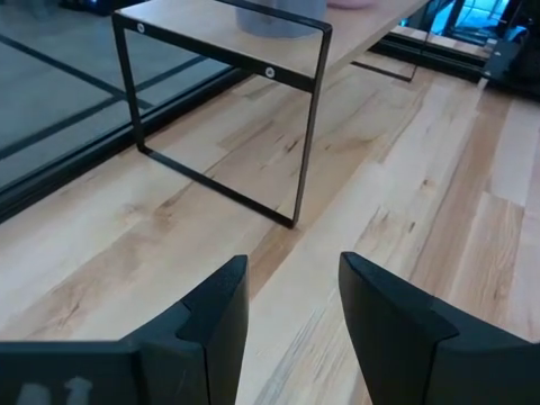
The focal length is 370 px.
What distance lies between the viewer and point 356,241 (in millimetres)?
344

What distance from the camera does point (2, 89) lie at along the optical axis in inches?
81.58

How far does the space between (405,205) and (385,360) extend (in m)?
0.33

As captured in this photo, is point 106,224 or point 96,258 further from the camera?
point 106,224

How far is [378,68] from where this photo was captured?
2.088ft

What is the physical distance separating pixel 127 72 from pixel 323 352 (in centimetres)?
31.0

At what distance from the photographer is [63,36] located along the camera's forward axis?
8.817 ft

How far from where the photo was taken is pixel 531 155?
477 mm

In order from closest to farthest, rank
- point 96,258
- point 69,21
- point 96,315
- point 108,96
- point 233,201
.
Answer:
point 96,315 < point 96,258 < point 233,201 < point 108,96 < point 69,21

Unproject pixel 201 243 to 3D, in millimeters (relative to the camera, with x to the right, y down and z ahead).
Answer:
(-61, 37, 324)

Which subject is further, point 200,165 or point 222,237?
point 200,165

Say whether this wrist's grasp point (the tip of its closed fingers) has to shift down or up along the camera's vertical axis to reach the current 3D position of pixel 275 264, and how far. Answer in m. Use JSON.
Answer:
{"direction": "down", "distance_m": 0.034}

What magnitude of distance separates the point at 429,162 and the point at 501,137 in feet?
0.47

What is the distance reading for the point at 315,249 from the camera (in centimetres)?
33.2

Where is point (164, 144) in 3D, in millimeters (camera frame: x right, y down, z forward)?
(-124, -68, 425)

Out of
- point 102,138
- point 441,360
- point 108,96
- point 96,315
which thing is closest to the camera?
point 441,360

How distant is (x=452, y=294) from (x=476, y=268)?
0.04 metres

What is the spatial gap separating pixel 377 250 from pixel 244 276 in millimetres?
270

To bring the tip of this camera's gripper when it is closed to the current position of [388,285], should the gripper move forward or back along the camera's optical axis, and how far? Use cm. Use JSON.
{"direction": "back", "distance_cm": 2.7}

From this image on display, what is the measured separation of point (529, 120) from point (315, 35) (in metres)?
0.42

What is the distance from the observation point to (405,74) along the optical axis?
62.5 centimetres

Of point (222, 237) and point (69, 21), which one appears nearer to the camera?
point (222, 237)

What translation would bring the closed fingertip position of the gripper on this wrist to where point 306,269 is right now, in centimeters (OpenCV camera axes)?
(2.5, 3.8, 20.6)

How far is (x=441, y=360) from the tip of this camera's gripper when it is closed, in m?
0.06

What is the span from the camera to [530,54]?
56.8 centimetres

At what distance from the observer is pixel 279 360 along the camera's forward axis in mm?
255

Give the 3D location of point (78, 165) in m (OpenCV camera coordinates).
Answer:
(-0.199, -0.038, 0.370)
